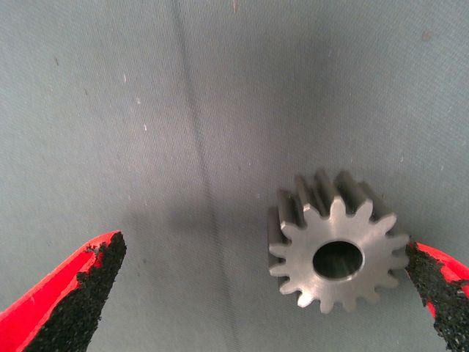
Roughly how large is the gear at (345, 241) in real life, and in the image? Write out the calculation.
Actual span ≈ 4.1 cm
Opposite edges: (269, 241), (407, 241)
Span in the image = 407 − 269 = 138 px
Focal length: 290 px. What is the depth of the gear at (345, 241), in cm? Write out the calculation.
Depth = focal length × actual span ÷ span in the image = 290 × 4.1 ÷ 138 = 8.6 cm
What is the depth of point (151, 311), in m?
0.137
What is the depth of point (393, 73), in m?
0.091
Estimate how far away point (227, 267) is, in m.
0.124
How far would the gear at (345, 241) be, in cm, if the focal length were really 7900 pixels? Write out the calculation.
Depth = focal length × actual span ÷ span in the image = 7900 × 4.1 ÷ 138 = 234.7 cm
